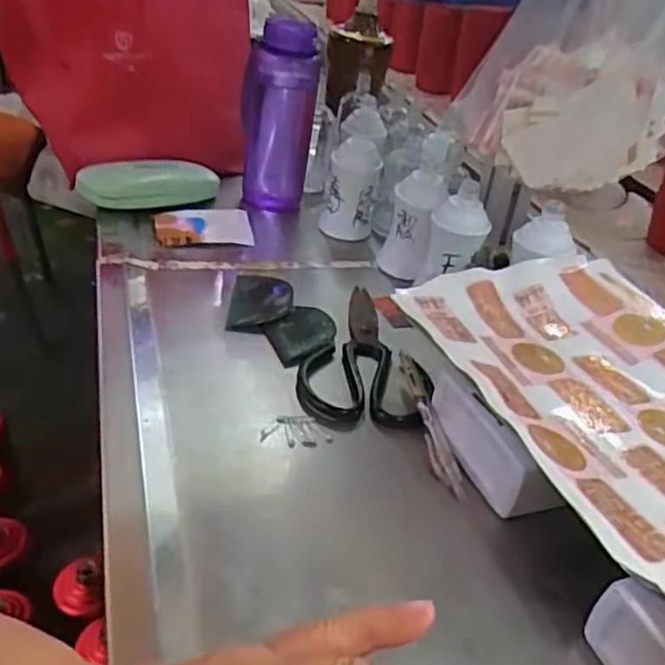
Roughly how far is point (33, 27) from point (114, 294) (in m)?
0.31

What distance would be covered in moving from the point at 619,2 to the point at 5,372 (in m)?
1.50

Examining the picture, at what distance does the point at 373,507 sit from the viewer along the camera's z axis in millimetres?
445

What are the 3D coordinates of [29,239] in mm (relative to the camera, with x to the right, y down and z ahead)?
(-751, -232, 1689)

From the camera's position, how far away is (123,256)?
2.057 ft

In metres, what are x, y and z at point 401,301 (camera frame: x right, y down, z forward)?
(0.053, -0.024, 0.517)

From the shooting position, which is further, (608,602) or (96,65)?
(96,65)

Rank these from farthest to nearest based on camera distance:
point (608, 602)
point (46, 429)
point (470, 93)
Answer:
point (46, 429) → point (470, 93) → point (608, 602)

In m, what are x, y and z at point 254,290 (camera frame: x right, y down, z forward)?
(-0.071, -0.038, 0.617)

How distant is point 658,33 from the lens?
0.50m

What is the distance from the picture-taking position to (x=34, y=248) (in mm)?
1704

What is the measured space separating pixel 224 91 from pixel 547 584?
0.61 meters

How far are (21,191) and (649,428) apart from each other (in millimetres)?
1530

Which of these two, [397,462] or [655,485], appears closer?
[655,485]

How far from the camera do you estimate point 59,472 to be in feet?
4.80

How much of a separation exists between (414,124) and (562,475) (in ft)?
1.72

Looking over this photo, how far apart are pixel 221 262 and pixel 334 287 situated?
0.11 m

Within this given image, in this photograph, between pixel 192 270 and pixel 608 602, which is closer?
pixel 608 602

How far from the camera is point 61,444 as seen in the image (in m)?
1.51

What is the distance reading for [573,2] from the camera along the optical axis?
51.2cm

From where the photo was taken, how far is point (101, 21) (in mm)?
682

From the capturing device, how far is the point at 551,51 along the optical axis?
1.759ft

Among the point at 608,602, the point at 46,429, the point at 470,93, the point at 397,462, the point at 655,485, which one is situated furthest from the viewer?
the point at 46,429
